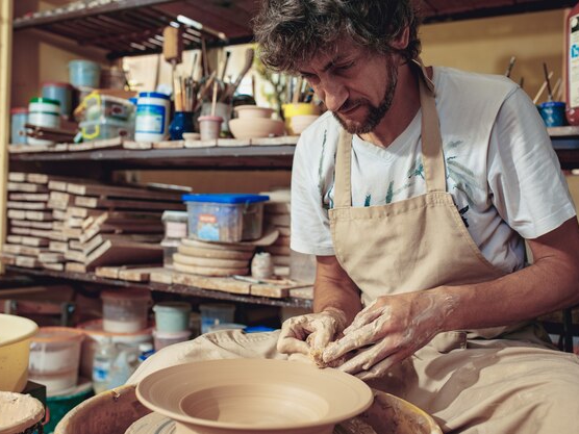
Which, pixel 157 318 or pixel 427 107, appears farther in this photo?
pixel 157 318

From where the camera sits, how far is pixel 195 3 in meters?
3.35

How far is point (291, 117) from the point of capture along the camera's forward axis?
2.81m

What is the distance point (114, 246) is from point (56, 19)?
4.86ft

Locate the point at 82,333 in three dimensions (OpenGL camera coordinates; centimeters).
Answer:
(-117, -66, -332)

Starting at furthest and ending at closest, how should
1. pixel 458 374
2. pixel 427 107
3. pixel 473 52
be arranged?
1. pixel 473 52
2. pixel 427 107
3. pixel 458 374

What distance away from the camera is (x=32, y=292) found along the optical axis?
392 cm

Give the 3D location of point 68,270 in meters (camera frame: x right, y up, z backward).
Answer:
(-1.28, -0.31, -3.40)

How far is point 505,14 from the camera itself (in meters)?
3.27

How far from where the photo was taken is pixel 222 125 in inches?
121

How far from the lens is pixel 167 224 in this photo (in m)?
3.28

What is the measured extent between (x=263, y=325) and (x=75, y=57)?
2.42m

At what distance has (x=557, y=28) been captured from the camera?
166 inches

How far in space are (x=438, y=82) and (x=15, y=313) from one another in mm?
2961

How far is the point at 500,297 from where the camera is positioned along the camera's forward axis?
4.81 ft

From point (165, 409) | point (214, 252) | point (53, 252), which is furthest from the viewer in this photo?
point (53, 252)

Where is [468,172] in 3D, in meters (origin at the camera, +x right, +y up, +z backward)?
(0.49, 0.12, -1.59)

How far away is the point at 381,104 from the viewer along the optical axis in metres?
1.59

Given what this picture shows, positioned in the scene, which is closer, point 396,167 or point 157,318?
point 396,167

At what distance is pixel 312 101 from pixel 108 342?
1.76m

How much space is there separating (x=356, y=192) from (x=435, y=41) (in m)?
3.39

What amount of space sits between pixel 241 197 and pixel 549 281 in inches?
65.3
